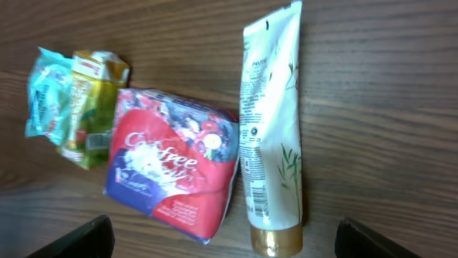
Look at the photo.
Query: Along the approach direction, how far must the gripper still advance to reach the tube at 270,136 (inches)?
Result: Measured along the approach axis, the fingertips are short of the tube at 270,136 by 4.7 inches.
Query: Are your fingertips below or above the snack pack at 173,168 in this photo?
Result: The fingertips appear below the snack pack at 173,168 in the photo.
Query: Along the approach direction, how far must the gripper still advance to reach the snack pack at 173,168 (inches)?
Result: Measured along the approach axis, the fingertips are short of the snack pack at 173,168 by 4.7 inches.
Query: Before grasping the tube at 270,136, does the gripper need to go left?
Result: no
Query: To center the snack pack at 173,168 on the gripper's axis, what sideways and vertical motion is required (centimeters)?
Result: In gripper coordinates, pointing the fingers straight at the snack pack at 173,168 calls for a shift of 4.5 centimeters left and 4.6 centimeters down.
